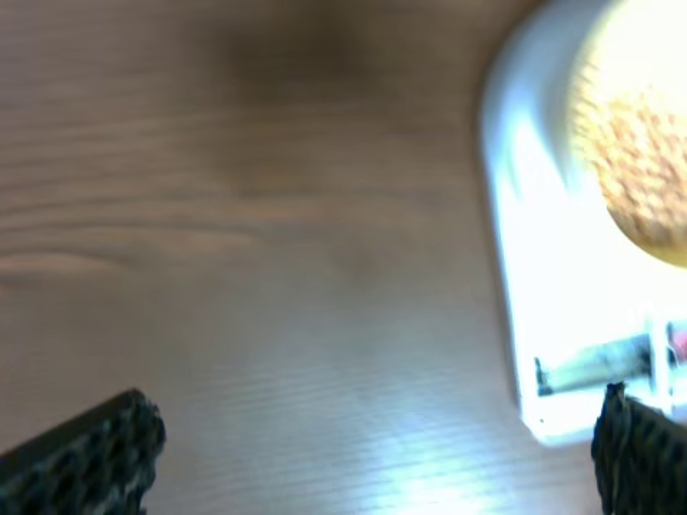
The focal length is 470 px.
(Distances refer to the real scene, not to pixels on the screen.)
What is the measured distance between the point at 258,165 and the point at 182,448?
155 mm

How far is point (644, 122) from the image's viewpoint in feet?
0.648

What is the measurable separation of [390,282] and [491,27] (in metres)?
0.146

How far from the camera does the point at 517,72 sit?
0.211 metres

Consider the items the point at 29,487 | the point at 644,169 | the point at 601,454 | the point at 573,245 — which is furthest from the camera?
the point at 573,245

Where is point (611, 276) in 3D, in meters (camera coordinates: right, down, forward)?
(0.136, 0.010, 0.225)

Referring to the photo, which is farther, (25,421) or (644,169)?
(25,421)

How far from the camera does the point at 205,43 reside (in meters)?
0.242

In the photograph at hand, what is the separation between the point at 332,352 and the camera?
25.1 centimetres

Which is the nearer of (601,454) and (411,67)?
(601,454)

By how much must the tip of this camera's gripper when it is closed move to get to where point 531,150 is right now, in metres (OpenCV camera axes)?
(0.080, -0.083, 0.113)

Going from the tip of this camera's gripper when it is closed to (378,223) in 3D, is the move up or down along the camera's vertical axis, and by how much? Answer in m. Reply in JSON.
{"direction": "up", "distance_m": 0.052}

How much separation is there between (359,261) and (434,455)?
0.116 metres

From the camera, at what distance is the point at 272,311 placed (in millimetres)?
249

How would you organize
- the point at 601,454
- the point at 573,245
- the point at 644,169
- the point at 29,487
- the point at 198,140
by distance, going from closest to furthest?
the point at 29,487 < the point at 601,454 < the point at 644,169 < the point at 573,245 < the point at 198,140

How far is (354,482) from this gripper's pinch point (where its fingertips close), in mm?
184

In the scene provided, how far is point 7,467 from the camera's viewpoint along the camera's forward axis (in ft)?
0.219

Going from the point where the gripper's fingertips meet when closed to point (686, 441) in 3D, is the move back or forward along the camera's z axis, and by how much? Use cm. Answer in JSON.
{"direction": "back", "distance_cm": 2.6}

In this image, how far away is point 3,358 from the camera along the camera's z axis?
0.251 metres

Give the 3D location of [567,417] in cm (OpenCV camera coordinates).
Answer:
(12.7, 9.1, 25.3)

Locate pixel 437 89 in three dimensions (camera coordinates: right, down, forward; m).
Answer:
(0.050, -0.089, 0.242)

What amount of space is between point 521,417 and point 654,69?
0.187m

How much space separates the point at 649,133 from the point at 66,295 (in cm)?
29.4

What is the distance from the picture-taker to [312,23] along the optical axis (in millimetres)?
241

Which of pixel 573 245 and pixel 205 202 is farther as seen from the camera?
pixel 205 202

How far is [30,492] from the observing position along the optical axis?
0.221 feet

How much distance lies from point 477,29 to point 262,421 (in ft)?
0.782
